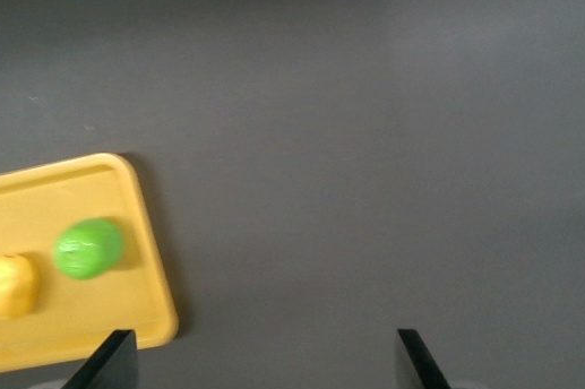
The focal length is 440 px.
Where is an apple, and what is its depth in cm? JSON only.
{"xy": [89, 249], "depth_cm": 51.8}
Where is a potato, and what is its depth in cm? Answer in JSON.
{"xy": [6, 286], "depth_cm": 54.5}
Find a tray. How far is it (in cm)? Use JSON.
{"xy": [147, 257], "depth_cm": 55.7}
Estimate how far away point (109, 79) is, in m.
0.539
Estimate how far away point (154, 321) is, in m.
0.583
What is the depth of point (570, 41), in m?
0.498
